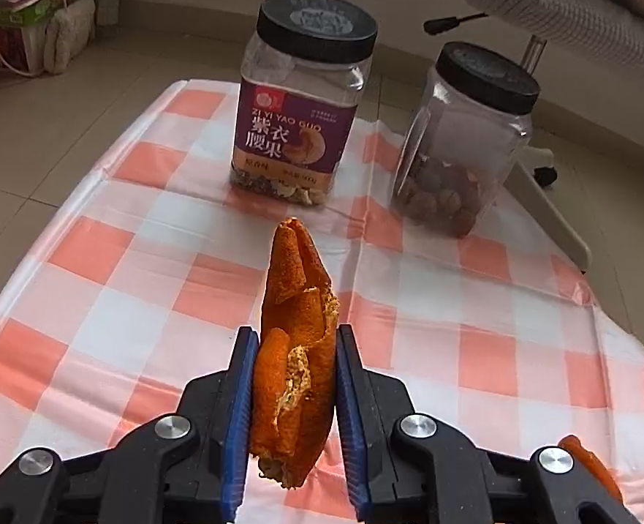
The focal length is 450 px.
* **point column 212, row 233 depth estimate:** 14.3 inches
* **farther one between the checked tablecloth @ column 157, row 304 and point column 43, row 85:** point column 43, row 85
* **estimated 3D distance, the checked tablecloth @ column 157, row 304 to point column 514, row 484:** 11.3 inches
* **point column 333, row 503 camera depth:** 9.8 inches
